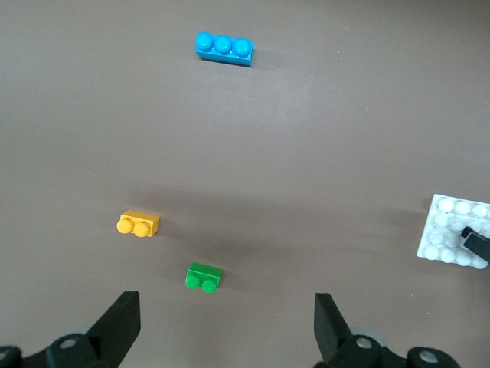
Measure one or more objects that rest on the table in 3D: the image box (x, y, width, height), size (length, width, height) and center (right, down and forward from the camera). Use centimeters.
1. blue toy brick: [196, 31, 57, 35]; [9.5, 3.9, 4.9]; [-3.4, -22.9, 51.3] cm
2. yellow toy brick: [116, 210, 44, 28]; [6.5, 3.3, 5.3]; [-19.9, 7.4, 56.3] cm
3. green toy brick: [185, 262, 37, 32]; [6.2, 3.2, 5.5]; [-8.0, 17.9, 57.4] cm

